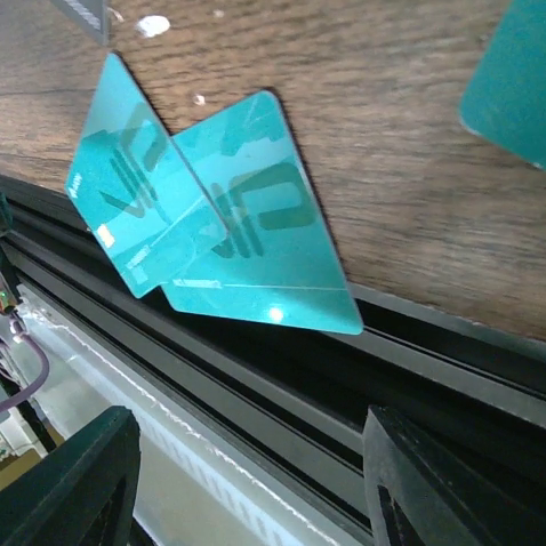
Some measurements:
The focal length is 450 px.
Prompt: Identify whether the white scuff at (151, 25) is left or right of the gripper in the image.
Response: left

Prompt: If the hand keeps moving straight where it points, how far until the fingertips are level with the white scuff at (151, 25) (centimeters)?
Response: 4 cm

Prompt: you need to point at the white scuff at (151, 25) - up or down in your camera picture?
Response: up

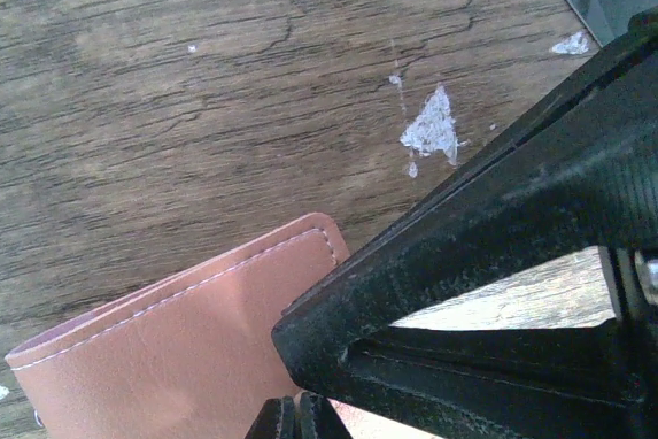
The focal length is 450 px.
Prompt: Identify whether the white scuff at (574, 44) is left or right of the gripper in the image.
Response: right

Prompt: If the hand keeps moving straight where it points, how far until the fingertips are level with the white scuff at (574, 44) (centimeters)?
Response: 5 cm

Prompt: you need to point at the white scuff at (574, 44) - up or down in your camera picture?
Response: up

